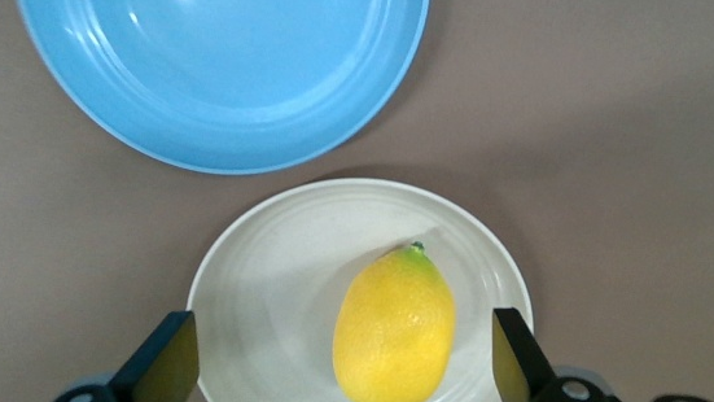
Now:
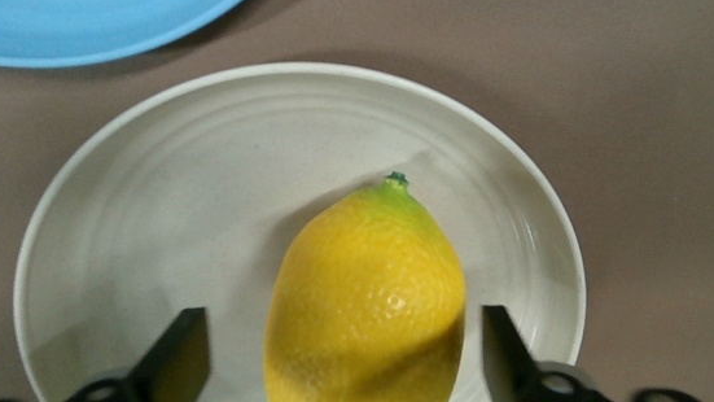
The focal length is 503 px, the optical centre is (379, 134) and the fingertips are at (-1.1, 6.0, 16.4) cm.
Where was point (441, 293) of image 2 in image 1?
[439, 314]
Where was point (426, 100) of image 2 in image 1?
[438, 202]
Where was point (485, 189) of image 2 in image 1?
[473, 253]
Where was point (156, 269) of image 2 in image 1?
[262, 288]
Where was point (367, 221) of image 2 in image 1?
[399, 270]
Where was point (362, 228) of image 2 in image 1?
[396, 275]
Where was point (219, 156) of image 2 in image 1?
[310, 223]
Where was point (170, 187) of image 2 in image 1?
[278, 240]
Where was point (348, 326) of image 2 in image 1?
[386, 330]
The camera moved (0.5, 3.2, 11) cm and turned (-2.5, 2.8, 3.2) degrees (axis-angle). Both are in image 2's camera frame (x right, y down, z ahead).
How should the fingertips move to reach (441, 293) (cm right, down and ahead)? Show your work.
Match in image 1: (439, 314)
Lens distortion: small, but the point shifts too little to triangulate reliably
Estimated depth ≈ 14.4 cm
Right of the camera = (x - centre x) · depth / focal length = (441 - 379) · 14.4 / 503 = 1.8 cm
Down from the camera = (y - centre y) · depth / focal length = (293 - 134) · 14.4 / 503 = 4.6 cm
From the fingertips = (right, down, depth) - fingertips = (1.8, 4.6, 14.4) - (-1.1, 6.0, 16.4) = (2.9, -1.4, -2.0) cm
Between the fingers? maybe
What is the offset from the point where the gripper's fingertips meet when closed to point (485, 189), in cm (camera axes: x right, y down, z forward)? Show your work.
Match in image 1: (473, 253)
Lens distortion: small
Corrected for the turn = (473, 253) rotated by (2.5, -2.8, -3.2) degrees = (453, 225)
Disparity in y = 225 - 189 = 36 px
Pixels from centre = 225 - 134 = 91 px
Depth = (focal length · move down - pixels from centre · move ahead) / disparity = (503 · 3.2 - 91 · 11) / 36 = (1609.6 - 1001) / 36 = 608.6 / 36 = 16.9 cm
Right of the camera = (x - centre x) · depth / focal length = (485 - 379) · 16.9 / 503 = 3.6 cm
Down from the camera = (y - centre y) · depth / focal length = (189 - 134) · 16.9 / 503 = 1.8 cm
From the fingertips = (right, down, depth) - fingertips = (3.6, 1.8, 16.9) - (-1.1, 6.0, 16.4) = (4.7, -4.2, 0.5) cm
Between the fingers? no
